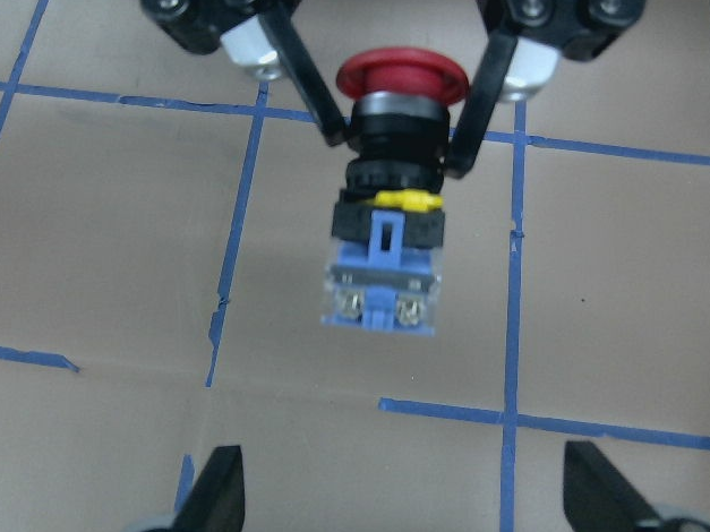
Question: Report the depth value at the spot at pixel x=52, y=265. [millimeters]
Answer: 445

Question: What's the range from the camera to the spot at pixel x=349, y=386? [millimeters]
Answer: 413

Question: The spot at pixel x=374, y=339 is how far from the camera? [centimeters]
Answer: 42.4

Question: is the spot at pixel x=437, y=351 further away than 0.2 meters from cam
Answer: yes

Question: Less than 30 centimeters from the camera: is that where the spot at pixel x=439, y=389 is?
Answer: no

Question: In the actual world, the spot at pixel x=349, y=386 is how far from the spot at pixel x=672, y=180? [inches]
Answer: 13.2

